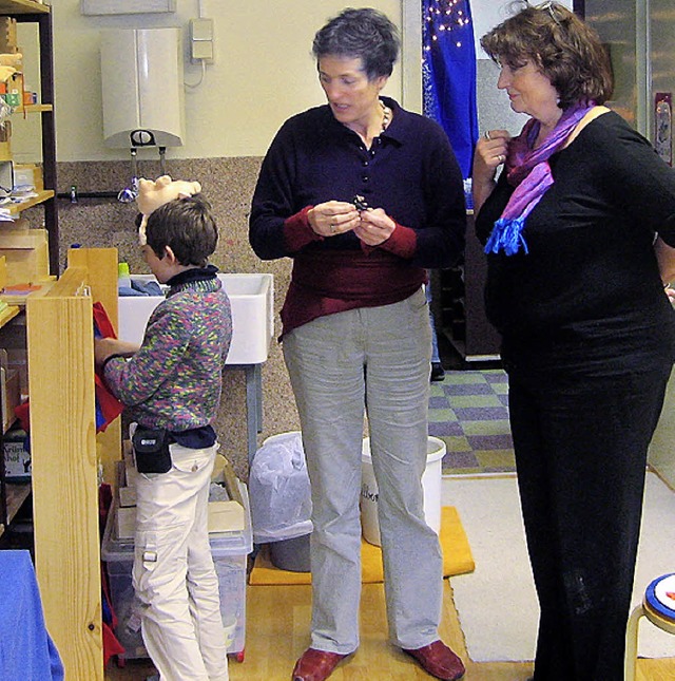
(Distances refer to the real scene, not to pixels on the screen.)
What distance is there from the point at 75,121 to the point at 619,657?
223cm

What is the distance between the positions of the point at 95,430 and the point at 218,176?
143 cm

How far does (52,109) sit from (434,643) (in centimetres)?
166

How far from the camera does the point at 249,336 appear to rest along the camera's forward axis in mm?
2938

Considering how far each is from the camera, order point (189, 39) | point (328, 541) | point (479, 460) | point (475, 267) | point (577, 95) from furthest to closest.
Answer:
point (475, 267), point (479, 460), point (189, 39), point (328, 541), point (577, 95)

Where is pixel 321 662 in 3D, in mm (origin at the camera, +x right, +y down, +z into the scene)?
(-38, 755, 2547)

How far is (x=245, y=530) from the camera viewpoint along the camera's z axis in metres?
2.63

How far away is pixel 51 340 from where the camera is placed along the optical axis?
2.04m

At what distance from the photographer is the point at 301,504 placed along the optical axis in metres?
3.14

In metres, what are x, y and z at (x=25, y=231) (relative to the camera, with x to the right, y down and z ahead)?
(-0.76, -0.26, 2.64)

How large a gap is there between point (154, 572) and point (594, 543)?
2.97 feet

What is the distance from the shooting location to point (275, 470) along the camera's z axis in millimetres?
3172

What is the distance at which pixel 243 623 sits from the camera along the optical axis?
2.66 metres

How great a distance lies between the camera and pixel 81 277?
233 cm

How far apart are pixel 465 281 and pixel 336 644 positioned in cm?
333

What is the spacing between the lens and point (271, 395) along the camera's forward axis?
11.3 feet

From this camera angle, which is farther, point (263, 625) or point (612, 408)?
point (263, 625)

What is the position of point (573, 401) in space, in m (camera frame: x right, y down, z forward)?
(0.45, 0.12, 2.09)

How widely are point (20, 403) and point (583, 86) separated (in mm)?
1452

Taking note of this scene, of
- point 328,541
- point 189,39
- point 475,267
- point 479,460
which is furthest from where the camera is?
point 475,267

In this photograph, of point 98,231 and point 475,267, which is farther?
point 475,267

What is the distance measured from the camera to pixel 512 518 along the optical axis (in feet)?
11.8

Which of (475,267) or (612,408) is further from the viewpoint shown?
(475,267)
